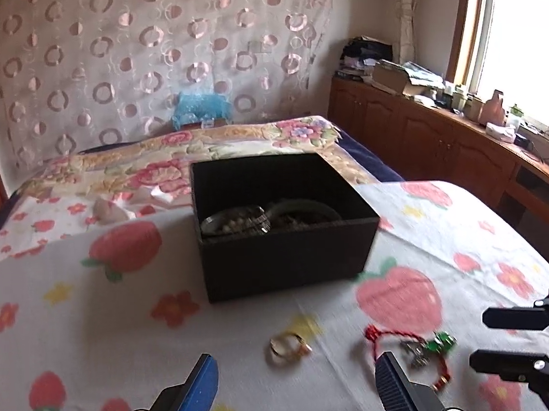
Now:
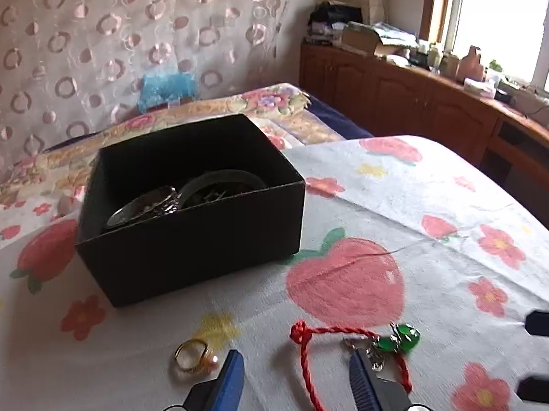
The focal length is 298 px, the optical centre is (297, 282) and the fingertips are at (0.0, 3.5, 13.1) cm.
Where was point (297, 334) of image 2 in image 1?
[370, 333]
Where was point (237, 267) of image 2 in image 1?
[315, 280]
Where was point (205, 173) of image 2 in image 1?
[285, 200]
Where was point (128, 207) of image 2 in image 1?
[215, 219]
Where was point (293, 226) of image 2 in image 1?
[363, 253]
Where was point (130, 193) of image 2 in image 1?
[213, 207]
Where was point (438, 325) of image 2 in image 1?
[467, 337]
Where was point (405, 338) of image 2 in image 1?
[445, 343]
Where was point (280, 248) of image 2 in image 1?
[350, 269]
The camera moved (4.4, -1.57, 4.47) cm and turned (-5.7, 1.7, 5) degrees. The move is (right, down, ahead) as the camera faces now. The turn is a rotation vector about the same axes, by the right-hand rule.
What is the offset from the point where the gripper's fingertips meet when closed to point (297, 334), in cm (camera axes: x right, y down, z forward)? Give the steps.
Same point in image 1: (370, 333)
Lens distortion: small
Without the rotation = (370, 333) rotated by (5.7, -1.7, -5) degrees = (363, 297)
Disparity in x = 363 − 297 = 66 px
Pixels from centre = 363 − 297 = 66 px
Depth = (focal length × move right − pixels from centre × move ahead) ÷ disparity = (298 × 4.4 − 66 × 4.47) ÷ 66 = (1311.2 − 295.02) ÷ 66 = 1016.18 ÷ 66 = 15.4 cm
Right of the camera = (x − centre x) × depth ÷ focal length = (297 − 297) × 15.4 ÷ 298 = 0.0 cm
Down from the camera = (y − centre y) × depth ÷ focal length = (334 − 282) × 15.4 ÷ 298 = 2.7 cm
From the fingertips = (right, down, depth) − fingertips = (0.0, 2.7, 15.4) − (0.0, 3.5, 13.1) = (0.0, -0.8, 2.3) cm
Would the fingertips close on that exact spot? no
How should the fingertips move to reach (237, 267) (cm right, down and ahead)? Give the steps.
Same point in image 1: (315, 280)
Lens distortion: small
Without the rotation = (315, 280) rotated by (5.7, -1.7, -5) degrees = (305, 249)
Disparity in x = 305 − 237 = 68 px
Pixels from centre = 305 − 297 = 8 px
Depth = (focal length × move right − pixels from centre × move ahead) ÷ disparity = (298 × 4.4 − 8 × 4.47) ÷ 68 = (1311.2 − 35.76) ÷ 68 = 1275.44 ÷ 68 = 18.8 cm
Right of the camera = (x − centre x) × depth ÷ focal length = (237 − 297) × 18.8 ÷ 298 = -3.8 cm
Down from the camera = (y − centre y) × depth ÷ focal length = (267 − 282) × 18.8 ÷ 298 = -0.9 cm
From the fingertips = (right, down, depth) − fingertips = (-3.8, -0.9, 18.8) − (0.0, 3.5, 13.1) = (-3.8, -4.4, 5.7) cm
Would the fingertips close on that exact spot? no
